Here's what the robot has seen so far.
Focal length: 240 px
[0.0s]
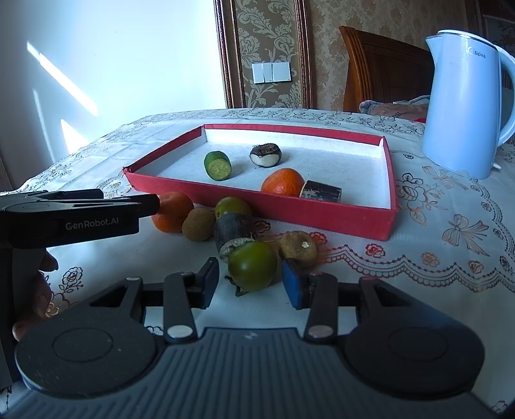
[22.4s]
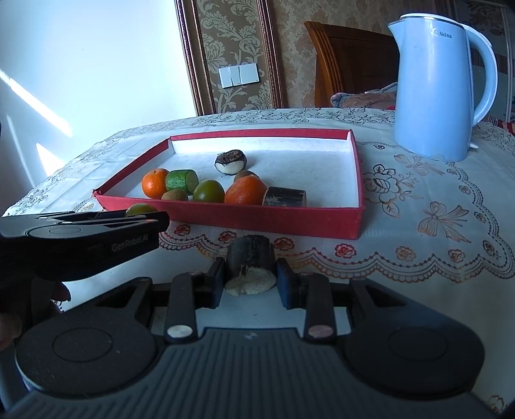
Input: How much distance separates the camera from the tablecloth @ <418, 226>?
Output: About 186 mm.
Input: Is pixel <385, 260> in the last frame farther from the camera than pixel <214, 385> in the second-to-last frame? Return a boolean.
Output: True
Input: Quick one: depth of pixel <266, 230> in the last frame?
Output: About 215 mm.
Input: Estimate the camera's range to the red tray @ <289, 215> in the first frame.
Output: About 215 mm.
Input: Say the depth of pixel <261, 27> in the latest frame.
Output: About 870 mm.
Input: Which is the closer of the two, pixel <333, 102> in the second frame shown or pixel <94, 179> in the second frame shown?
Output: Pixel <94, 179> in the second frame shown.
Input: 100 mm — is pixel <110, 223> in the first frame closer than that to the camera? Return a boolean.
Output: False
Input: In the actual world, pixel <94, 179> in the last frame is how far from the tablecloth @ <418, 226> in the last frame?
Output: About 538 mm.
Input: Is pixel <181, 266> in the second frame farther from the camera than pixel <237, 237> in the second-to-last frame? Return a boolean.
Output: True
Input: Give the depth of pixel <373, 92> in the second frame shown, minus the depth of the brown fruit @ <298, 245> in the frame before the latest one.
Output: 952 mm.
